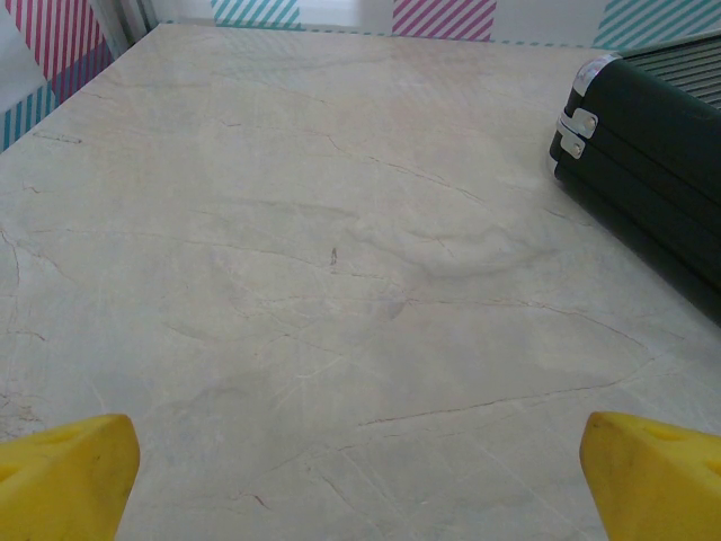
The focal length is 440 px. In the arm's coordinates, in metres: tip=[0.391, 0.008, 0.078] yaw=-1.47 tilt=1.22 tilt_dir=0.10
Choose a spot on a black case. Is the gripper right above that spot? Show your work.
Black case: pixel (653, 169)
Spot straight below the gripper: (355, 518)
Gap right in the image: about 0.122 m
Gap up in the image: about 0.115 m
Image right, in the arm's axes = (cos(yaw), sin(yaw)) = (cos(-1.47), sin(-1.47)) = (0.101, -0.995)
Image up, in the arm's axes = (-sin(yaw), cos(yaw)) = (0.995, 0.101)
Move = gap right * image right + gap up * image up = 0.122 * (0.101, -0.995) + 0.115 * (0.995, 0.101) = (0.127, -0.110) m
New position = tip + move = (0.391, 0.008) + (0.127, -0.110) = (0.518, -0.102) m
Length of the move = sqrt(0.127^2 + (-0.110)^2) = 0.168 m
Lined up (within 0.02 m)? 0.168 >= 0.02, so no
